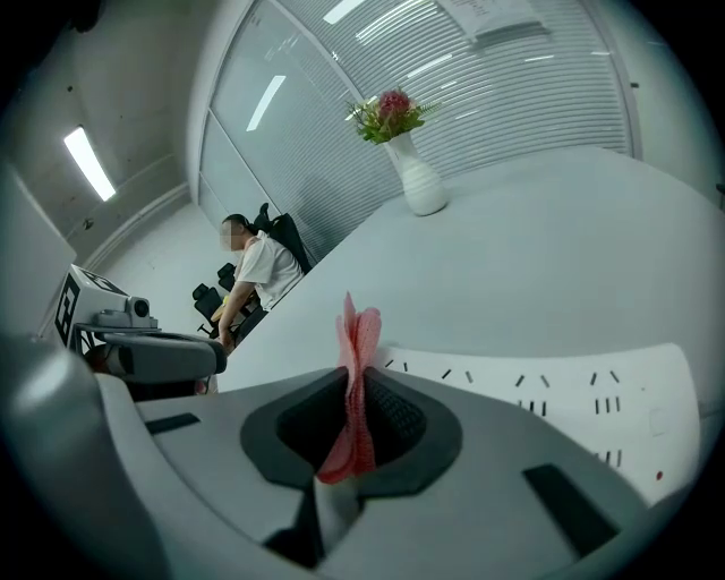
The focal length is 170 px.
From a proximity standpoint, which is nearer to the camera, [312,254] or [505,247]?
[505,247]

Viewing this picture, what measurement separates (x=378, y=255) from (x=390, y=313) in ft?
0.603

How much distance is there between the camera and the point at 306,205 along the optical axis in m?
1.218

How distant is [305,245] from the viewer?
1578mm

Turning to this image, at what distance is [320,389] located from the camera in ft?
0.251

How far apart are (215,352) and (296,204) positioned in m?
1.413

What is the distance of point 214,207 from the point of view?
2072 mm

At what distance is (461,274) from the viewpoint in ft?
0.622

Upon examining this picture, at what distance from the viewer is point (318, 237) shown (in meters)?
1.407

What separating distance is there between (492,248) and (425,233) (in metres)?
0.151

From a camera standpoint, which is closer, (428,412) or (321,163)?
(428,412)

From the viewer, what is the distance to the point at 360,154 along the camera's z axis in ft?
2.557

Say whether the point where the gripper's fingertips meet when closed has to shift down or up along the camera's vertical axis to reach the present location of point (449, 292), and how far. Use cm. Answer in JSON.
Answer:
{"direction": "up", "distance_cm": 4.6}

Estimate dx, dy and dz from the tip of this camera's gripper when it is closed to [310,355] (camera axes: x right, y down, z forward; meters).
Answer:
(-0.059, 0.042, 0.117)

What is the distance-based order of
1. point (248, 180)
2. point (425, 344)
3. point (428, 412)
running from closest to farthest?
point (428, 412)
point (425, 344)
point (248, 180)

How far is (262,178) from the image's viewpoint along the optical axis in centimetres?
121.6

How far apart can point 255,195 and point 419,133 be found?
5.038ft

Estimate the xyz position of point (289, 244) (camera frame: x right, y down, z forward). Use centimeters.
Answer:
(-46.9, -28.8, 110.1)

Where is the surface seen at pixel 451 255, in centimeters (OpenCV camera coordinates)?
(13.4, -4.5, 22.8)

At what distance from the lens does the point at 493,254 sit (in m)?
0.182

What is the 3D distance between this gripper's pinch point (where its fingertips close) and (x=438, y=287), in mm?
147

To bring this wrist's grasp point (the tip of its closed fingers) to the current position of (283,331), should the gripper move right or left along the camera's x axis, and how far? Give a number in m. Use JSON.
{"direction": "left", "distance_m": 0.143}

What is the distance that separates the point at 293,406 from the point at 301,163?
1308 mm

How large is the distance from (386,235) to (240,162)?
5.568 ft

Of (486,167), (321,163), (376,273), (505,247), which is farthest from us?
(321,163)

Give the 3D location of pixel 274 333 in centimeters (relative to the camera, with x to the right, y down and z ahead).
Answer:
(-17.8, 10.0, 33.8)

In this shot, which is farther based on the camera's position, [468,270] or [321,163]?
[321,163]
